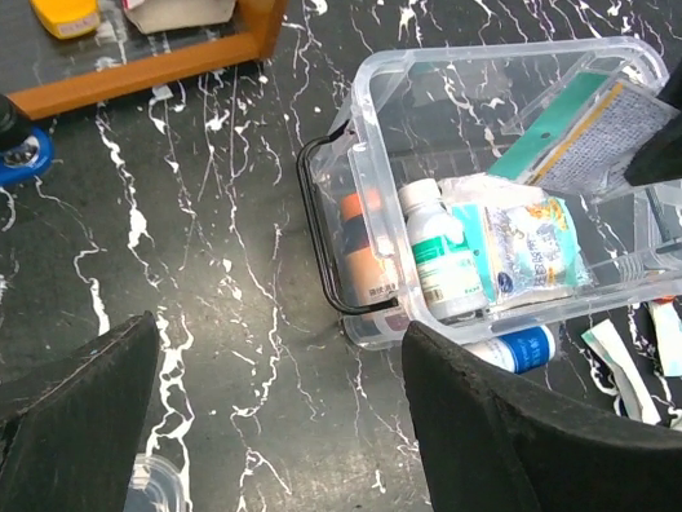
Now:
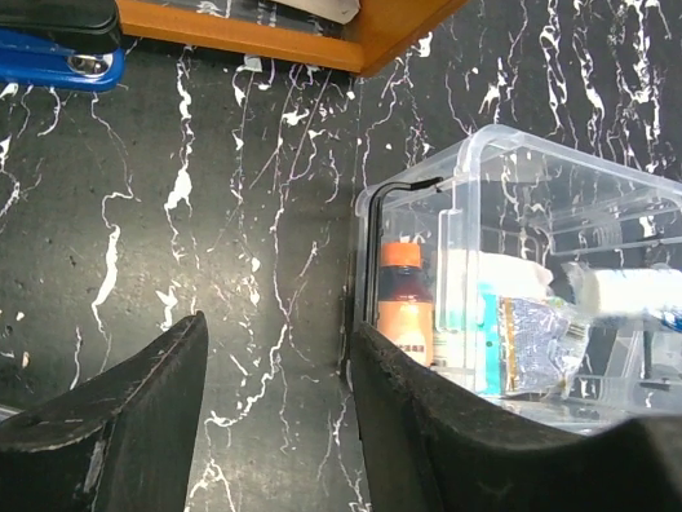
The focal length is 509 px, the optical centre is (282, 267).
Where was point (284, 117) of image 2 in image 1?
[207, 125]
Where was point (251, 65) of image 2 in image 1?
[161, 94]
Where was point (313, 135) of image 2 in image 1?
[240, 130]
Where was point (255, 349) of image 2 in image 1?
[254, 339]
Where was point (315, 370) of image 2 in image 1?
[318, 337]
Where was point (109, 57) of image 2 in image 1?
[34, 142]
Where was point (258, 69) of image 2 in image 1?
[169, 94]
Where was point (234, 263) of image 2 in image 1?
[207, 271]
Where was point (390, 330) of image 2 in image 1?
[366, 276]
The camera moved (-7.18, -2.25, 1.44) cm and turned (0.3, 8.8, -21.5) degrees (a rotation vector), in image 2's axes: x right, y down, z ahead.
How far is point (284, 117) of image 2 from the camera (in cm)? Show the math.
In image 1: (207, 125)
Lens distortion: small
Corrected for the turn = (207, 125) rotated by (-0.3, -8.8, 21.5) degrees = (186, 91)
Shift in x = 186 − 284 = -98 px
Pixels from centre = 186 − 282 = -96 px
Depth = (focal length × move right − pixels from centre × move ahead) ÷ shift = (509 × (-7.18) − (-96) × 1.44) ÷ (-98) = (-3654.62 − (-138.24)) ÷ (-98) = -3516.38 ÷ (-98) = 35.9 cm
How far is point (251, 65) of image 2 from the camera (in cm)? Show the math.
In image 1: (161, 94)
Lens distortion: small
Corrected for the turn = (161, 94) rotated by (-0.3, -8.8, 21.5) degrees = (153, 42)
Shift in x = 153 − 251 = -98 px
Pixels from centre = 153 − 282 = -129 px
Depth = (focal length × move right − pixels from centre × move ahead) ÷ shift = (509 × (-7.18) − (-129) × 1.44) ÷ (-98) = (-3654.62 − (-185.76)) ÷ (-98) = -3468.86 ÷ (-98) = 35.4 cm
